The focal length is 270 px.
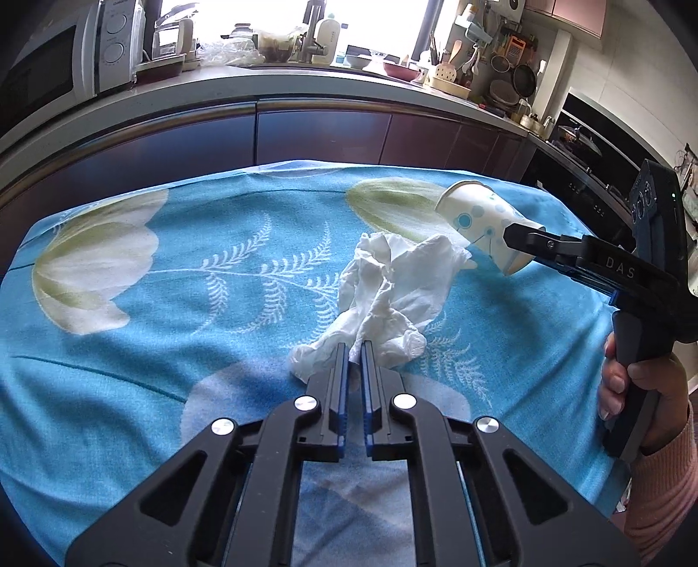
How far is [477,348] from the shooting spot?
163 mm

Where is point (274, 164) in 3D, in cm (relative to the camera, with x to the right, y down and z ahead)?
(-7.7, -11.6, 24.0)

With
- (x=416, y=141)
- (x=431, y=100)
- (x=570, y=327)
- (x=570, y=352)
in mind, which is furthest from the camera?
(x=416, y=141)

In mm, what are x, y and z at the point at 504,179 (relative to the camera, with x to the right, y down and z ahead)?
(836, -567, 1227)

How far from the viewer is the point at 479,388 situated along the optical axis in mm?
143

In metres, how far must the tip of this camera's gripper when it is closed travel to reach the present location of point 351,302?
0.03

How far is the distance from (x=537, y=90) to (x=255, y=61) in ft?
5.78

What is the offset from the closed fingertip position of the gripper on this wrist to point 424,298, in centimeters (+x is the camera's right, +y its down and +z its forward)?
(4.2, -2.5, 2.1)

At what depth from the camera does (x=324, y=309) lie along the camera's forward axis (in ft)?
0.53

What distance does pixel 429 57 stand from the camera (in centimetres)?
101.7

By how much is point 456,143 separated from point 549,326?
799mm

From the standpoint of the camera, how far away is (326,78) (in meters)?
0.41

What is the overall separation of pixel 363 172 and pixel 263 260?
0.489 feet

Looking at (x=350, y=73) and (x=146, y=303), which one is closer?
(x=146, y=303)

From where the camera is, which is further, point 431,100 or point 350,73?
point 350,73

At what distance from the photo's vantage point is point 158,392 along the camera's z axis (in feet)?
0.33

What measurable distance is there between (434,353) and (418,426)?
9.2cm

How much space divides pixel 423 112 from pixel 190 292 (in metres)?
0.73

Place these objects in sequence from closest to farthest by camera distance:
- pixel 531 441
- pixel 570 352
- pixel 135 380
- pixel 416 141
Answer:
pixel 135 380 < pixel 531 441 < pixel 570 352 < pixel 416 141

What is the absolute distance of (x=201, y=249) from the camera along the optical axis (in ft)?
0.55

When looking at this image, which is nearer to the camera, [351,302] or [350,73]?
[351,302]

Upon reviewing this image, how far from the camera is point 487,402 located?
0.449 feet

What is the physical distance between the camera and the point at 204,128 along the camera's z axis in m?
0.35

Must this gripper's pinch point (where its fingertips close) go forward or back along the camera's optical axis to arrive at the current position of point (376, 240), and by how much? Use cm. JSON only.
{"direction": "forward", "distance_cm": 2.6}

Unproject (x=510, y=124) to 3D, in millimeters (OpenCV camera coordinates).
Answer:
(691, -693, 874)

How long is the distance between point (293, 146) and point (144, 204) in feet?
1.24

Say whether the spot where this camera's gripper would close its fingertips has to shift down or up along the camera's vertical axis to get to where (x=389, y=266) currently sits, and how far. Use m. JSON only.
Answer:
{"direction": "up", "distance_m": 0.043}
